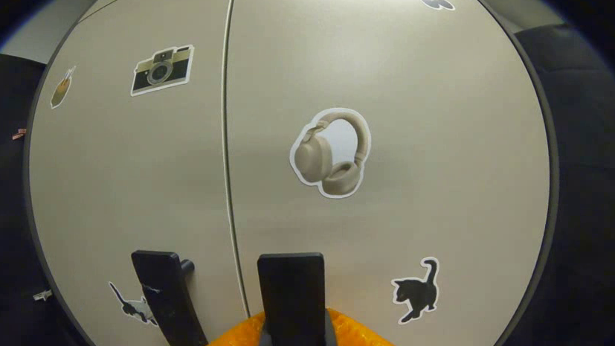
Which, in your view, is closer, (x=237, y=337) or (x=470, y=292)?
(x=237, y=337)

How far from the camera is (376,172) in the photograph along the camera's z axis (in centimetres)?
14.2

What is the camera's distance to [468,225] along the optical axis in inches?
5.67

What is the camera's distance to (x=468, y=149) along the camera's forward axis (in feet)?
0.472

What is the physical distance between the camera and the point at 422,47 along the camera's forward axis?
0.458ft

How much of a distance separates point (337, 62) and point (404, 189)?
102mm

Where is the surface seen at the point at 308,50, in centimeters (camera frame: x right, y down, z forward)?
(0.2, -9.4, 14.0)

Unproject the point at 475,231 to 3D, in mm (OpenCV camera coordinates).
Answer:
(129, 45, 143)

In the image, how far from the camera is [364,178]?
0.142 metres

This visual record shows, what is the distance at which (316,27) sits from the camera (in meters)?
0.139

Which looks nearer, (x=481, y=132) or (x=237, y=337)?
(x=237, y=337)

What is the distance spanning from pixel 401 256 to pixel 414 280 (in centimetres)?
2.7

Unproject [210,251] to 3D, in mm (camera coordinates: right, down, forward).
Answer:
(-66, 58, 143)

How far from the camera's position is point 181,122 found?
139mm

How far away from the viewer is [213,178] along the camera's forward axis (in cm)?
14.0

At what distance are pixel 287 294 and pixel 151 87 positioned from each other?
0.182m

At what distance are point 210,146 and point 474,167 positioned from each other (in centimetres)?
18.2

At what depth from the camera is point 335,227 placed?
0.140 m

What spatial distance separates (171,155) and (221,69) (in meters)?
0.073

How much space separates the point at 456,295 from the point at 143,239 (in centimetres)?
25.7
